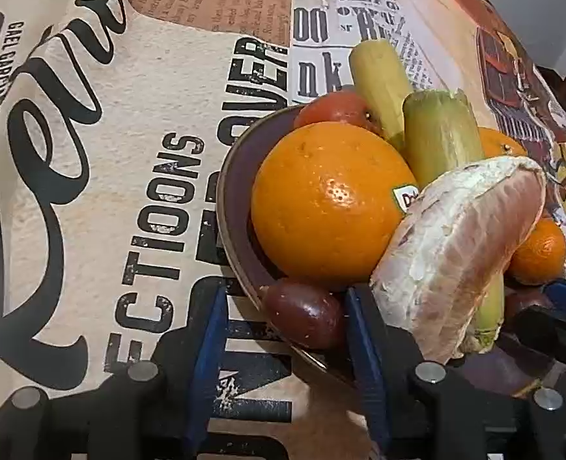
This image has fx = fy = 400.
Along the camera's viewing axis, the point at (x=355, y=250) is 0.13m out.
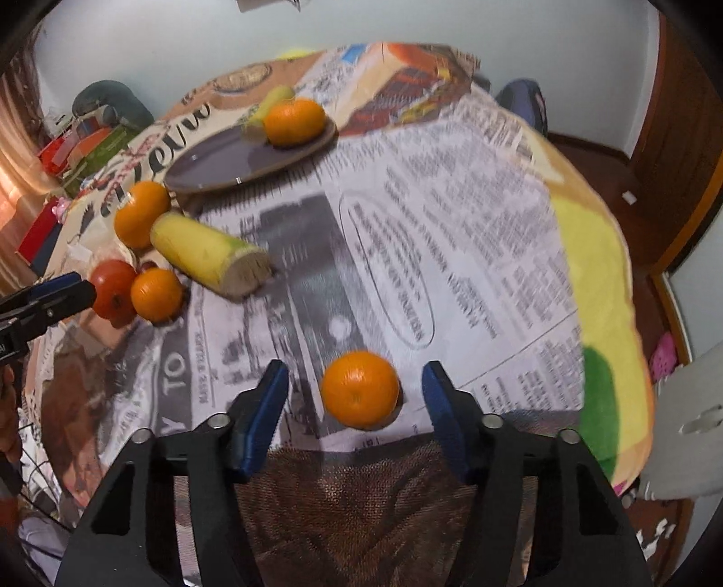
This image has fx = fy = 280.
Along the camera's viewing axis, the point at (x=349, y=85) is 0.33m out.
